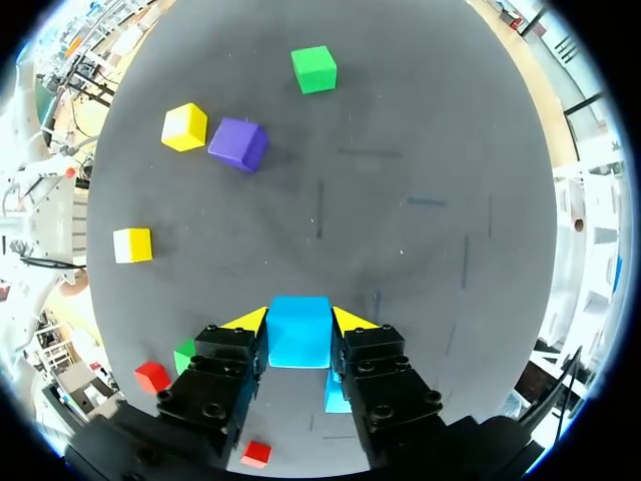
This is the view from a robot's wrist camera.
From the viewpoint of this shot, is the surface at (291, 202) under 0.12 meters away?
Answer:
No
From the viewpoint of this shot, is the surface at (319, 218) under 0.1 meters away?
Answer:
No
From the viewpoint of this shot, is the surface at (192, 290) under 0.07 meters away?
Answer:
No
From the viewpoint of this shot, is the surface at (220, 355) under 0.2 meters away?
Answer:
Yes
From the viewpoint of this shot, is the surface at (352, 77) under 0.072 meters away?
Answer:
No
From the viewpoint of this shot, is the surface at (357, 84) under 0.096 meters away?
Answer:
No
